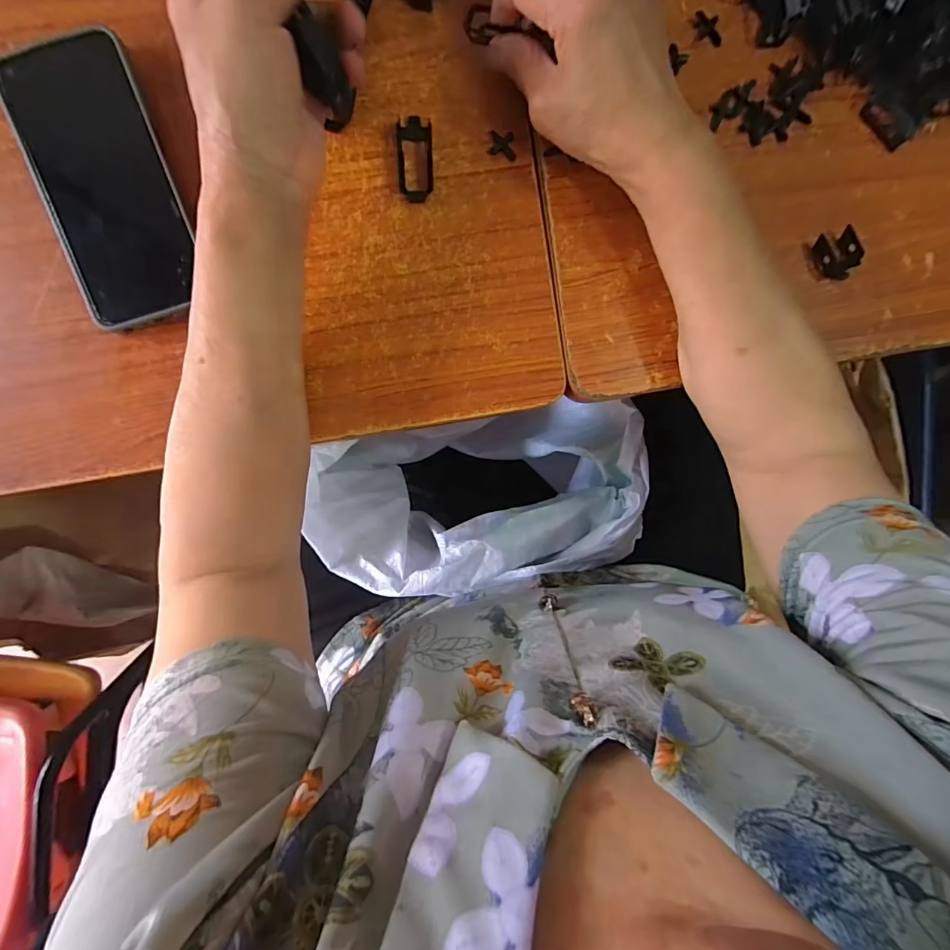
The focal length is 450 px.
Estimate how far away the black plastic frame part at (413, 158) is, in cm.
29.4
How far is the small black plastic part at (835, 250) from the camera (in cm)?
31.5
